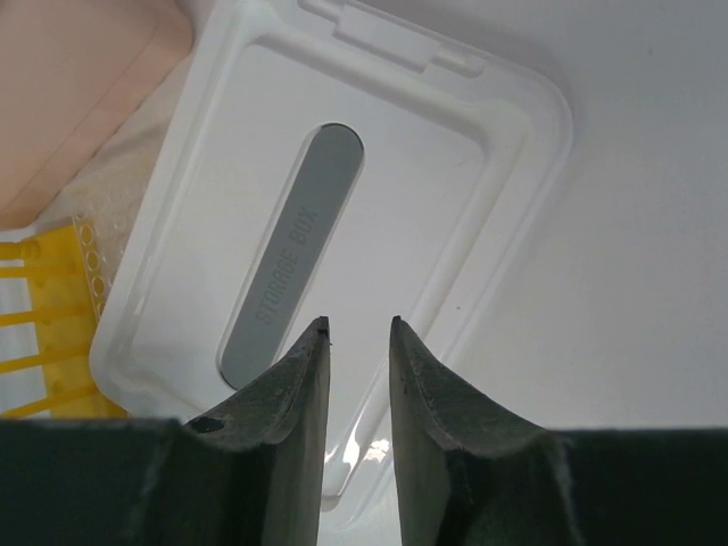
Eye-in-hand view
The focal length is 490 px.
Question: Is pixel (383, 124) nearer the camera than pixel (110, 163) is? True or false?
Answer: True

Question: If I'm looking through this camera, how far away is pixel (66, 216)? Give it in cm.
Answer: ~39.1 cm

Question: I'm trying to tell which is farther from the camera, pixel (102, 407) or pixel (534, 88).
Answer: Pixel (102, 407)

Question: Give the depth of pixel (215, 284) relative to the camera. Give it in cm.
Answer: ~29.3 cm

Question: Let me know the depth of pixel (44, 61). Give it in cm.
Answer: ~26.6 cm

